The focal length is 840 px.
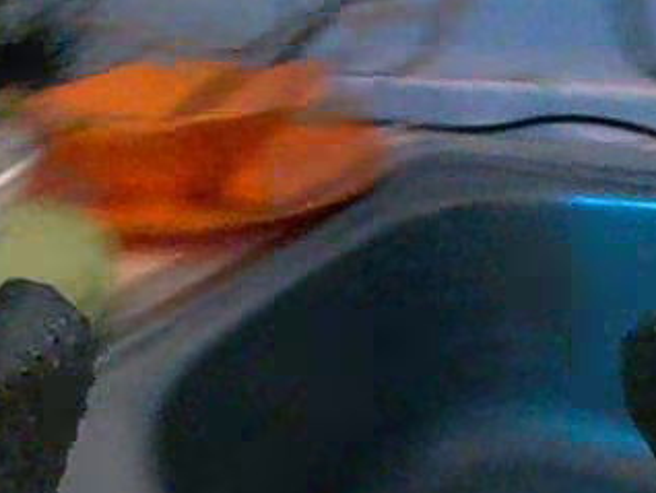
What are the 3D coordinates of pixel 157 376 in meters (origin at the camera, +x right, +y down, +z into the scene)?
(-0.063, 0.048, 0.305)

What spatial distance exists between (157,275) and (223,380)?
0.076 metres

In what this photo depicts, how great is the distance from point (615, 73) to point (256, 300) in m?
0.302

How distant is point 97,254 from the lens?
0.385 m

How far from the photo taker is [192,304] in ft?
1.187

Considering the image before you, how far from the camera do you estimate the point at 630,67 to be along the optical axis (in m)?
0.525

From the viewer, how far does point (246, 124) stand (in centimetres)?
44.7

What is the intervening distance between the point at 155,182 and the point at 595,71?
0.947ft

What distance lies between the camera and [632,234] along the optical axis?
1.526 feet

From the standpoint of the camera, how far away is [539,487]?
19.32 inches

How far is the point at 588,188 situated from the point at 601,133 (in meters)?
0.078

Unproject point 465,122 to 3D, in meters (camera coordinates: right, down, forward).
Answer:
(0.095, -0.087, 0.585)

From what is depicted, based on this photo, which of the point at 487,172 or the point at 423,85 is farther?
the point at 423,85

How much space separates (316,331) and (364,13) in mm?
287

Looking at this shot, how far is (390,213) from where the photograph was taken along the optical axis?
461 mm

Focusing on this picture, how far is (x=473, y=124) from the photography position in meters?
0.582

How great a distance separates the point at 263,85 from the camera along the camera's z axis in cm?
54.9

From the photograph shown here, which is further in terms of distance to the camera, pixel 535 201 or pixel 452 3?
pixel 452 3

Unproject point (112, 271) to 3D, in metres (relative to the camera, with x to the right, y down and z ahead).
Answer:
(-0.101, 0.012, 0.386)

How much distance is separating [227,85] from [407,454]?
0.269 m
